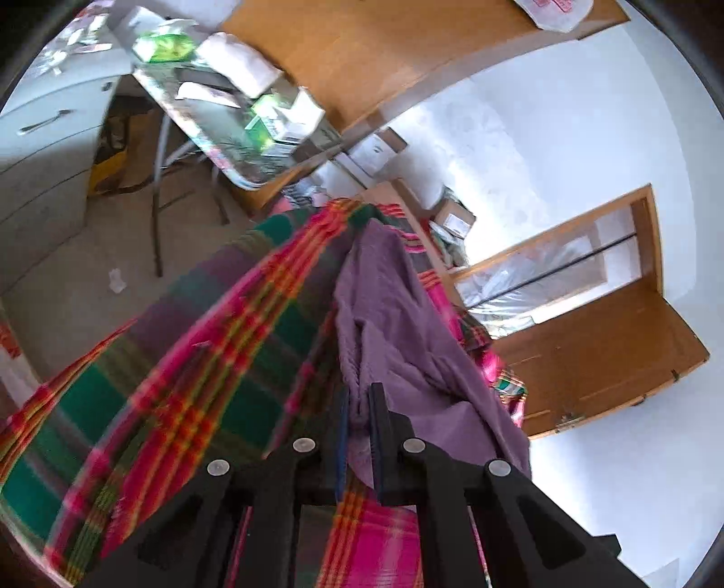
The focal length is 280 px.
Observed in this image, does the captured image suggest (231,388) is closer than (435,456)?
No

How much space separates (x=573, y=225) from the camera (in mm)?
1176

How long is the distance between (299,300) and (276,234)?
62mm

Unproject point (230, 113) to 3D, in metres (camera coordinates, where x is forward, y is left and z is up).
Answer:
(0.408, 0.263, 0.420)

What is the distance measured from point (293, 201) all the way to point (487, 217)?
1033mm

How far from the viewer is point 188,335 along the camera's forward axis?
141mm

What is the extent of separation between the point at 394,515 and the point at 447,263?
4.065ft

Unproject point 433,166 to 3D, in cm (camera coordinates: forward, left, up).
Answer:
(127.2, -39.9, 80.1)

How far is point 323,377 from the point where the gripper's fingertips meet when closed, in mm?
93

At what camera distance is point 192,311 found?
0.148 m

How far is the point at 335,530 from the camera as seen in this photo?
0.163 m

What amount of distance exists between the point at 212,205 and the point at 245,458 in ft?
3.553

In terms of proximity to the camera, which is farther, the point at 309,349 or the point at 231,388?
the point at 309,349

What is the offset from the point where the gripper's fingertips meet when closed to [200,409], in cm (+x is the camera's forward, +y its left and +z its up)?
(0.2, 8.9, -1.7)

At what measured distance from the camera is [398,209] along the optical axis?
500 mm

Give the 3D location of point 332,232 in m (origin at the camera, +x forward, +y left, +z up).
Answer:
(0.292, 0.028, 0.093)

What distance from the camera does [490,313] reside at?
2.022m

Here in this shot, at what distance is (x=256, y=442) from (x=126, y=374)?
0.088 meters

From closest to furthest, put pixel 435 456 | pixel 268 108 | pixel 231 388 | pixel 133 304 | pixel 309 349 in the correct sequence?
pixel 435 456 < pixel 231 388 < pixel 309 349 < pixel 268 108 < pixel 133 304

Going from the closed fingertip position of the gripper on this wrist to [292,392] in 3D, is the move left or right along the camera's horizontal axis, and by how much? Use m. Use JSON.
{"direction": "left", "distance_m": 0.047}

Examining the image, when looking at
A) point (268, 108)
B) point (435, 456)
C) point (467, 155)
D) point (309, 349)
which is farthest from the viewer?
point (467, 155)

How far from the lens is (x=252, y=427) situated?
0.154 meters

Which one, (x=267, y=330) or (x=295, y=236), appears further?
(x=295, y=236)

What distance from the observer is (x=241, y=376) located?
162mm

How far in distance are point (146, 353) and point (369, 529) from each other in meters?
0.216

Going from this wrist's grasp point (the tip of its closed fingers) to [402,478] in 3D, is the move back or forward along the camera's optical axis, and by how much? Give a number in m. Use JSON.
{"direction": "back", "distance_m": 0.061}

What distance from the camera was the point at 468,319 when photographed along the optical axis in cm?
53.7
